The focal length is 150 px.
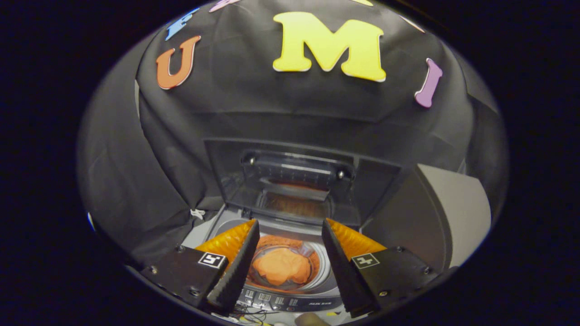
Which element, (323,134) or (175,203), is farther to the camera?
(175,203)

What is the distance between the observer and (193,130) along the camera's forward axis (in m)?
0.535

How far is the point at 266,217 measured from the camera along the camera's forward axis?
32.6cm

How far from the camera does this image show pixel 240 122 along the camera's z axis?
0.502 meters

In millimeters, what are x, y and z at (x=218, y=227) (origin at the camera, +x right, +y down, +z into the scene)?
(-182, 172, 285)

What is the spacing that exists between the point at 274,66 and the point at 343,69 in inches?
8.44

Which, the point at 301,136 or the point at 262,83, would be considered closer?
the point at 262,83

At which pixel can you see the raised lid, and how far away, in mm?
(297, 181), 243 mm

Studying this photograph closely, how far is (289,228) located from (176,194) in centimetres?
87.1

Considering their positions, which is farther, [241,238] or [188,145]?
[188,145]

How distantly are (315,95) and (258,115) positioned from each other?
8.29 inches

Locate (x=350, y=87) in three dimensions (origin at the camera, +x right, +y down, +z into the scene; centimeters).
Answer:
(17.9, -28.4, 38.0)

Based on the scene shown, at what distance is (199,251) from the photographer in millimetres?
64

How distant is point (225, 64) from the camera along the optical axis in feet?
1.112

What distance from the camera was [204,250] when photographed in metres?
0.072

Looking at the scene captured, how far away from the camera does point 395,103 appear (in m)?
0.385

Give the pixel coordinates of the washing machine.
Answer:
[290, 290]

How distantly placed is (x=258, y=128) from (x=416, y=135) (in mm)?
668

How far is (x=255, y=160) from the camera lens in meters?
0.230
